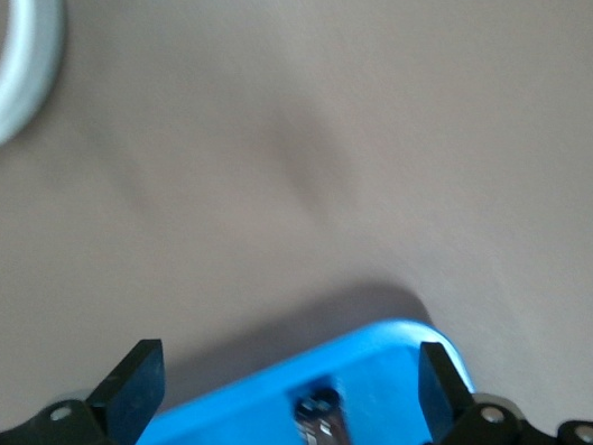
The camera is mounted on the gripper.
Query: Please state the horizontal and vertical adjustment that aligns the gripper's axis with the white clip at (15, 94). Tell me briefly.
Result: It's 13.8 cm to the left and 11.0 cm up.
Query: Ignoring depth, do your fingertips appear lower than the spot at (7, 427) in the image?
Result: No.
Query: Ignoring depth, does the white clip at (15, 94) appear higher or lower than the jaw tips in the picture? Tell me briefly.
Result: In the picture, the white clip at (15, 94) appears higher than the jaw tips.
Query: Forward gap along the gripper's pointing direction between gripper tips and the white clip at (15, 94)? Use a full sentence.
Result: The gripper's remaining advance to be level with the white clip at (15, 94) is 5.5 cm.
